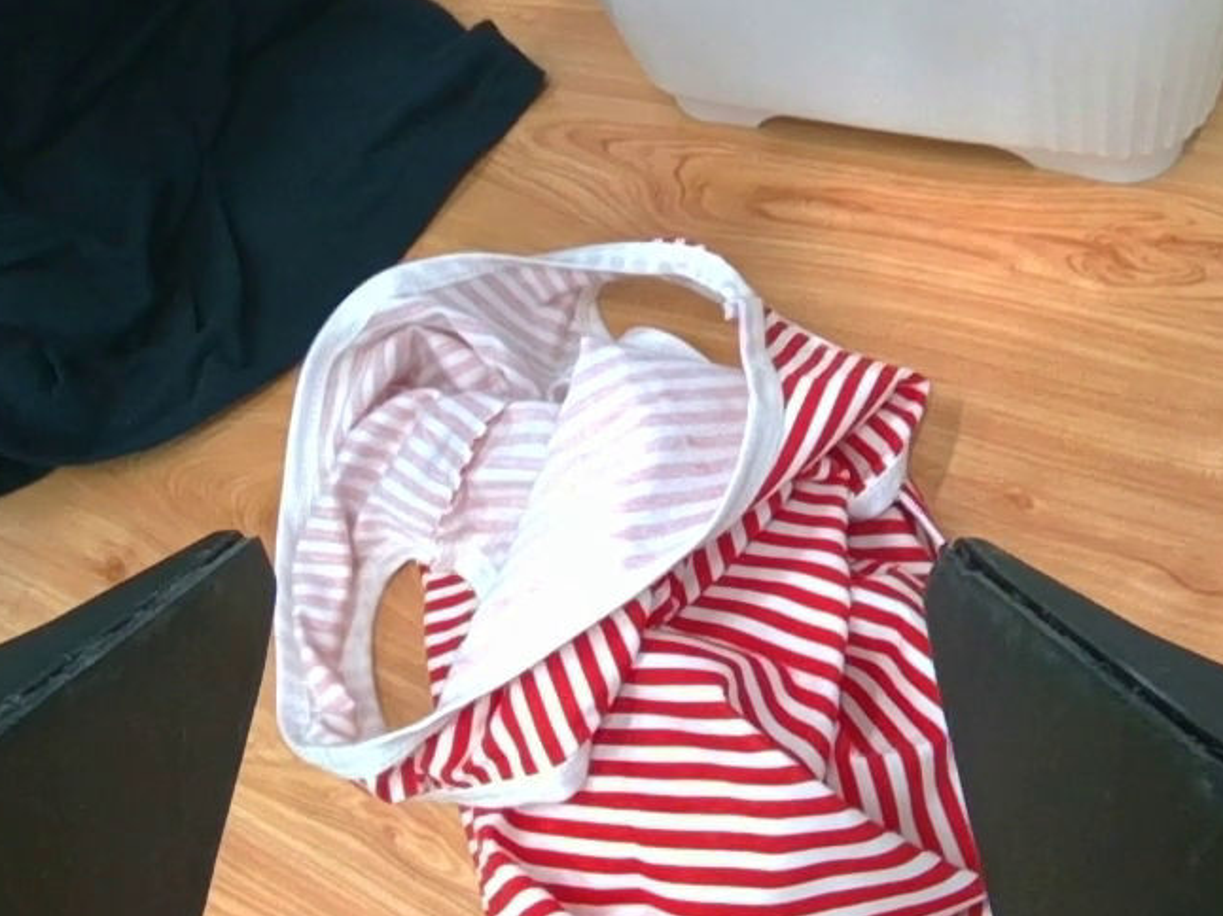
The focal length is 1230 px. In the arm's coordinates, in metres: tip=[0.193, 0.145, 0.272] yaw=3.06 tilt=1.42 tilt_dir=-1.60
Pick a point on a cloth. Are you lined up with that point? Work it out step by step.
Cloth: pixel (655, 515)
Where the gripper would land, going straight down: (852, 868)
Gap right in the picture: about -0.043 m
Gap up in the picture: about 0.098 m
Picture right, in the arm's axes = (cos(yaw), sin(yaw)) = (cos(3.06), sin(3.06)) = (-0.997, 0.082)
Picture up, in the arm's axes = (-sin(yaw), cos(yaw)) = (-0.082, -0.997)
Move = gap right * picture right + gap up * picture up = -0.043 * (-0.997, 0.082) + 0.098 * (-0.082, -0.997) = (0.035, -0.101) m
Target = tip + move = (0.193, 0.145) + (0.035, -0.101) = (0.228, 0.044) m
Distance to move = sqrt(0.035^2 + (-0.101)^2) = 0.107 m
Lined up (within 0.02 m)? 0.107 >= 0.02, so no
